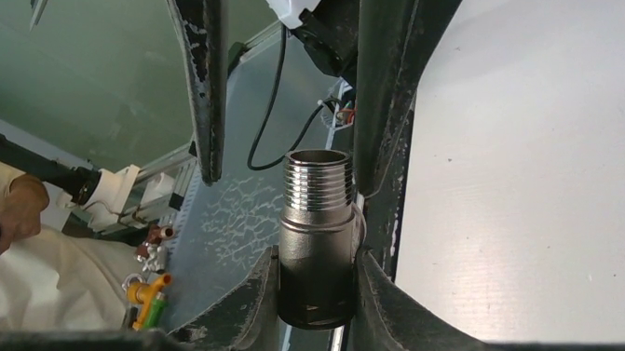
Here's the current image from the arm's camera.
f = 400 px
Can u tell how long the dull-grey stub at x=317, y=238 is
Estimated 5.3 centimetres.
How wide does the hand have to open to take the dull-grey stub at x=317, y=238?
Roughly 2.4 centimetres.
